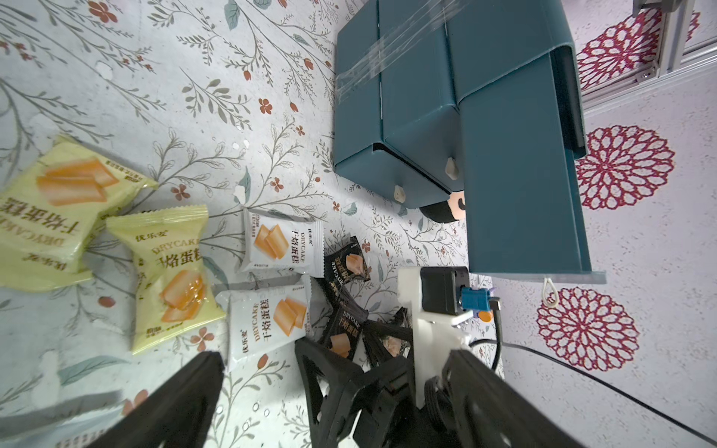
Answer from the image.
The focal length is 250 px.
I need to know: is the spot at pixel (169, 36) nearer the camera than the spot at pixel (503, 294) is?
Yes.

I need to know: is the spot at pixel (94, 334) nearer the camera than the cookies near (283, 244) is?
Yes.

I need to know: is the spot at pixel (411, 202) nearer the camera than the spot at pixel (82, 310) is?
No.

